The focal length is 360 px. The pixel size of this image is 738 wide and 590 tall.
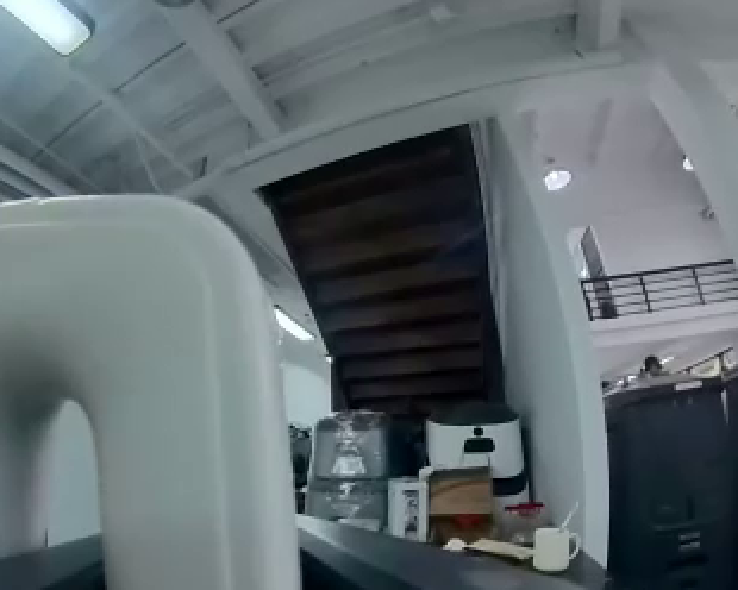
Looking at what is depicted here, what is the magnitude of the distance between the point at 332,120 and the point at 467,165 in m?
0.859

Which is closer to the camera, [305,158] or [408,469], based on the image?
[305,158]

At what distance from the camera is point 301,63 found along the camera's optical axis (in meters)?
1.751

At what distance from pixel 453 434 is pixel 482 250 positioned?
48.00 inches

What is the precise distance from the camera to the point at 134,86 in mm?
1553

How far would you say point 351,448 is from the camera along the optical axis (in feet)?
7.397

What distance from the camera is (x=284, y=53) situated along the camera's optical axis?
1680 mm

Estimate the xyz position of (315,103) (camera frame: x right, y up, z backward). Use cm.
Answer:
(-23.5, 106.2, -192.7)

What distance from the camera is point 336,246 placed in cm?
269.8

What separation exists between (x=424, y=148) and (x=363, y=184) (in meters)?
0.436

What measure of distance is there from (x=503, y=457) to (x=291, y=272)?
2.333m

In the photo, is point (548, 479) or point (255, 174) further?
point (255, 174)

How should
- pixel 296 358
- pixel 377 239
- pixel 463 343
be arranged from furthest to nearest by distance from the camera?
pixel 296 358 → pixel 463 343 → pixel 377 239

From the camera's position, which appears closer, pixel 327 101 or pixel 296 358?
pixel 327 101

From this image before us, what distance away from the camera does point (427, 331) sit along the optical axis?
305.9 cm

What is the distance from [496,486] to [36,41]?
3.369m

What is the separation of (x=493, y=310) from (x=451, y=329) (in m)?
0.363

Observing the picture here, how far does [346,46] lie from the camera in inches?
67.45

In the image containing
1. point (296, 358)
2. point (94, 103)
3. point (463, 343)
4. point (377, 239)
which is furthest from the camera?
point (296, 358)

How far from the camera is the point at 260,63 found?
1.696 m

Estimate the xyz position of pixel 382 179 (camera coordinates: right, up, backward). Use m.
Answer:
(0.103, 0.727, -2.356)

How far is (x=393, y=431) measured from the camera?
95.78 inches

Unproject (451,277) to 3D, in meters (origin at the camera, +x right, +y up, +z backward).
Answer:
(0.576, 0.128, -2.679)
